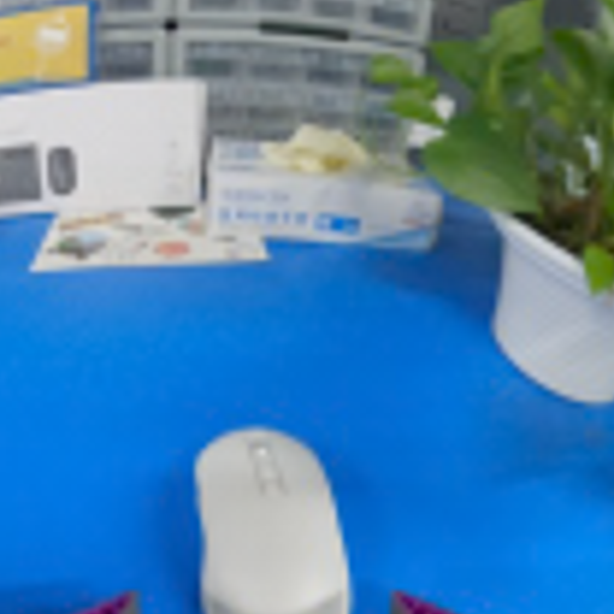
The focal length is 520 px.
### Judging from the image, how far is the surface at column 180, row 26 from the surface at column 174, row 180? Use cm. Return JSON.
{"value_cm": 17.5}

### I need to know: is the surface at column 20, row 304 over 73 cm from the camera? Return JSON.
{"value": false}

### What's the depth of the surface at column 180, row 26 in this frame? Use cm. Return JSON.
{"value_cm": 48.3}

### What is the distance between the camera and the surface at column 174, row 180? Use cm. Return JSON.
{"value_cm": 51.5}

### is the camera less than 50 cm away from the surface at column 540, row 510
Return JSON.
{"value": true}

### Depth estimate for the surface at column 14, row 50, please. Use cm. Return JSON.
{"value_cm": 40.0}

